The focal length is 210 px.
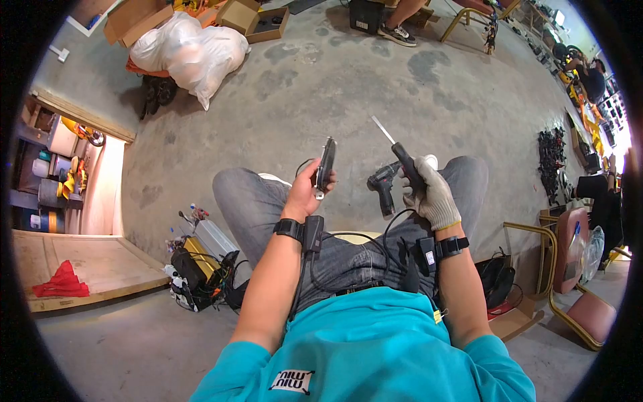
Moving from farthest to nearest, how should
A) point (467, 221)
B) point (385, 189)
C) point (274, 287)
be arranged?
point (385, 189)
point (467, 221)
point (274, 287)

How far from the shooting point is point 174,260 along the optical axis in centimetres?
66.9

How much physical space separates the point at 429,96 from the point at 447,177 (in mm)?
602

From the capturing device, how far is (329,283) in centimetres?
35.3

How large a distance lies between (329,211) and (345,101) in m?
0.50

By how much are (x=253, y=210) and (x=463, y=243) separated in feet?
1.38

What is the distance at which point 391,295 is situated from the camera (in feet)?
0.91

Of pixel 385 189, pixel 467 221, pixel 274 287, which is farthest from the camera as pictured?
pixel 385 189

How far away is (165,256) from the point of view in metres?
0.88

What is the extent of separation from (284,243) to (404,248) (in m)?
0.24

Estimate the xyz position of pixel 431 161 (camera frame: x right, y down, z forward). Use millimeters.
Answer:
(457, -160, 759)

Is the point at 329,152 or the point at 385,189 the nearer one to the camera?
the point at 329,152

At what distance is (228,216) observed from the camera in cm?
41.2

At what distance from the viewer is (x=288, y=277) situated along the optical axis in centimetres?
33.1

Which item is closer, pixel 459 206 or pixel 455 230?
pixel 455 230

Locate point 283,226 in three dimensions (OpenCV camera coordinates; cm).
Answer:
(-7.1, 4.9, 38.0)

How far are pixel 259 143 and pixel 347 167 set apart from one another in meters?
0.41

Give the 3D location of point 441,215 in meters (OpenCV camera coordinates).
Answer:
(0.233, 0.030, 0.351)

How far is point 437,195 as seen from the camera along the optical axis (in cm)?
35.2

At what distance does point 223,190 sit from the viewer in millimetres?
417

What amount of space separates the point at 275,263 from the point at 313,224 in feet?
0.33

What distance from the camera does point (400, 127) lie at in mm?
825

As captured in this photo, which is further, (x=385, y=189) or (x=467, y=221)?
(x=385, y=189)
